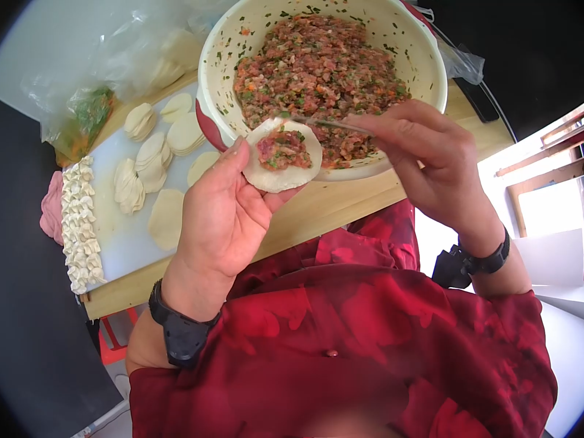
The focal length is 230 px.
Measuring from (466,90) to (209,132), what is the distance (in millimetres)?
510

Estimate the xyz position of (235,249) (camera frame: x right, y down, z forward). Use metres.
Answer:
(-0.047, 0.025, 0.180)

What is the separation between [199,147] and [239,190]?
0.652ft

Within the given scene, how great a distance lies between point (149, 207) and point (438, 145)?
15.91 inches

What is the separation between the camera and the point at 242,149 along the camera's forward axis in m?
0.179

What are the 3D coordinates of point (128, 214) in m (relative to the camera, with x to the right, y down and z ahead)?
(-0.295, -0.008, 0.328)

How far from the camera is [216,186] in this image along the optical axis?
0.535 ft

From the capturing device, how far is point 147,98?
0.385 m

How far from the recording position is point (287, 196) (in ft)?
0.657

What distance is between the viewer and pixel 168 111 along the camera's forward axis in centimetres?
34.3

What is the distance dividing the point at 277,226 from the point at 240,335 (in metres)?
0.173

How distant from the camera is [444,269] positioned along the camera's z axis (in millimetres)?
202

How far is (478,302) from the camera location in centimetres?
16.4

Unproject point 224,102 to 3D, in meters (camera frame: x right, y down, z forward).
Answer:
(-0.089, -0.152, 0.256)

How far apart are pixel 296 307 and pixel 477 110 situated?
503mm

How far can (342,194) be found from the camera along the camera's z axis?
32.4 cm

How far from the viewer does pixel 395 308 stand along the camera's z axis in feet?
0.594
